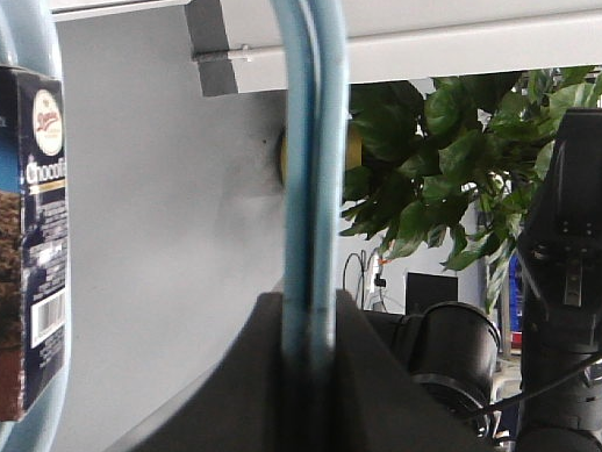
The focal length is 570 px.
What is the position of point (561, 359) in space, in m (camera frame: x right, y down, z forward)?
(0.152, 0.078, 0.344)

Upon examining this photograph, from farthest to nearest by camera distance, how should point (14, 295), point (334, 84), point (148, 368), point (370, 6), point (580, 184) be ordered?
1. point (148, 368)
2. point (370, 6)
3. point (580, 184)
4. point (14, 295)
5. point (334, 84)

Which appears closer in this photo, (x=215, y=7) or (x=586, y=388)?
(x=586, y=388)

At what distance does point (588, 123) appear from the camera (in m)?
0.316

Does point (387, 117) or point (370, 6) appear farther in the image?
point (387, 117)

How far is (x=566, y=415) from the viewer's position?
356mm

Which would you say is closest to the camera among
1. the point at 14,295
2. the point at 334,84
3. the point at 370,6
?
the point at 334,84

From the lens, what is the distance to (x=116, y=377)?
1.397 m

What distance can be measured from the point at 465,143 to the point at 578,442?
4.094ft

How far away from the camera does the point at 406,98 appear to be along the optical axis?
1.701 metres

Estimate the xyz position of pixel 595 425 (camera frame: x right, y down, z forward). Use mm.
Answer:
(184, 124, 369)

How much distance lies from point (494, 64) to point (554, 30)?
0.134 m

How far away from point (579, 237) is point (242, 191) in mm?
1549

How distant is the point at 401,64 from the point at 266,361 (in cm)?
129.9

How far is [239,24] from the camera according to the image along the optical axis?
1.426 meters

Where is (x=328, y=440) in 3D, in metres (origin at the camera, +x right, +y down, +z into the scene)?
(0.004, 0.035, 0.097)

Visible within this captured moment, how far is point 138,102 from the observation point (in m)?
1.353

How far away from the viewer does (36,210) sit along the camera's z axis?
0.205 m

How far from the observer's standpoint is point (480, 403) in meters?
0.437

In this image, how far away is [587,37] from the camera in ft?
3.732

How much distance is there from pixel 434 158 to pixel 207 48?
27.08 inches

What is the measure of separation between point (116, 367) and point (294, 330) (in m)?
1.405

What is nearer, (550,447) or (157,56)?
(550,447)
